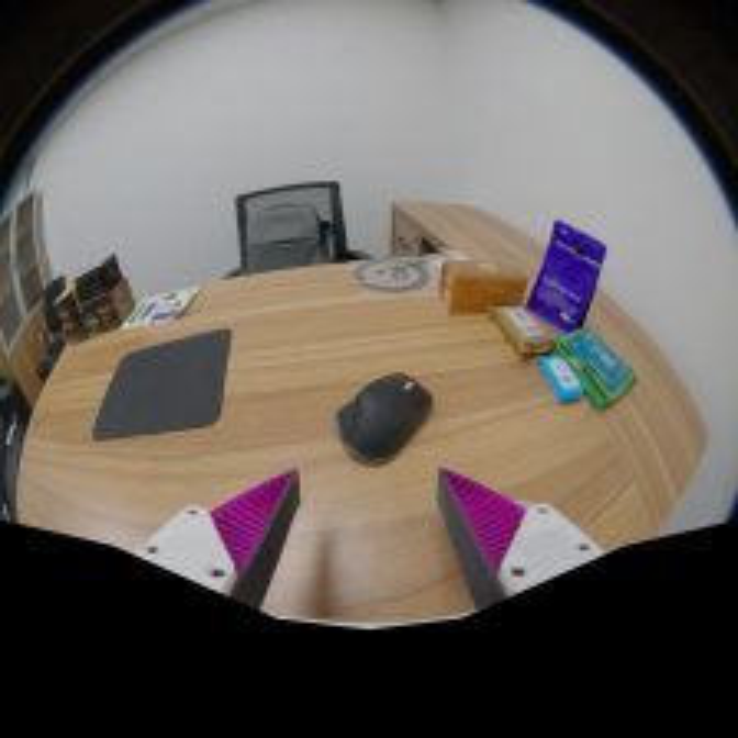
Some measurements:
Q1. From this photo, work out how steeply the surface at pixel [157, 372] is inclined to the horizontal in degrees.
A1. 1

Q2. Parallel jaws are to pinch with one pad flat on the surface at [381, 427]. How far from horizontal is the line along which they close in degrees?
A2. 53

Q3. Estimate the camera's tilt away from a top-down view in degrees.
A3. 46

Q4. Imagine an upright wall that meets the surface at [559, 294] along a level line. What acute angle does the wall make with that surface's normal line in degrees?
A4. 79

